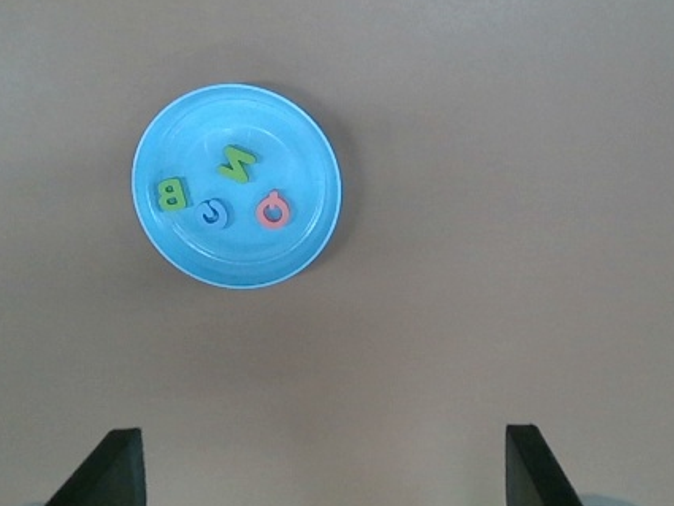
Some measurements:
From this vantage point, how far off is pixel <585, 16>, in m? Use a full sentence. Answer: Relative to the camera, pixel <585, 16> sits at a depth of 0.530 meters.
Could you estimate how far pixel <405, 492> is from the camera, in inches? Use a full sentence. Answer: The distance from the camera to pixel <405, 492> is 27.9 inches.
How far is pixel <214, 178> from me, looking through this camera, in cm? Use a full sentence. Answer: Seen from the camera, pixel <214, 178> lies at a depth of 60.0 centimeters.
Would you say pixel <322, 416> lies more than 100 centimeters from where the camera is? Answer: no
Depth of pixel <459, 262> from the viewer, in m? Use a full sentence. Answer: Relative to the camera, pixel <459, 262> sits at a depth of 0.615 meters.
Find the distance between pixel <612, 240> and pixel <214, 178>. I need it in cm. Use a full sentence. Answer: As the crow flies, pixel <612, 240> to pixel <214, 178> is 39.7 centimeters.
